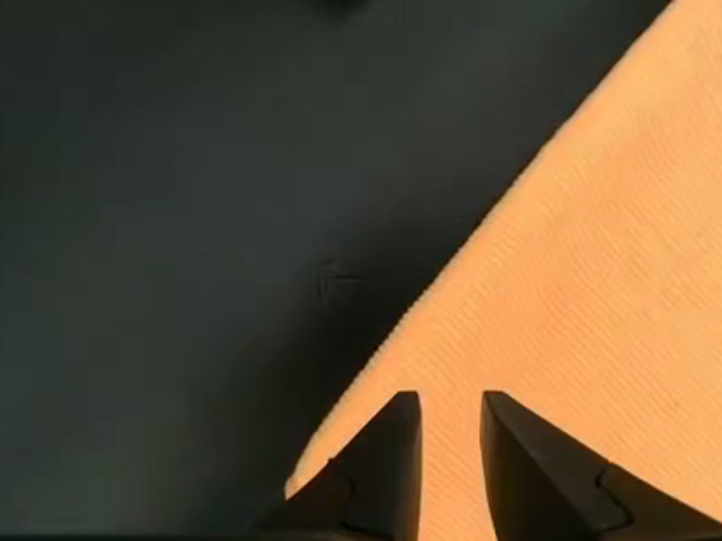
Input: Is the gripper pointing at the orange towel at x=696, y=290 tightly enough, meaning within 2 inches?
[a] Yes
[b] No
Output: [b] No
Input: The orange towel is how far from the camera?
[a] 6.0 inches
[b] 12.9 inches
[c] 2.8 inches
[d] 1.3 inches
Output: [a] 6.0 inches
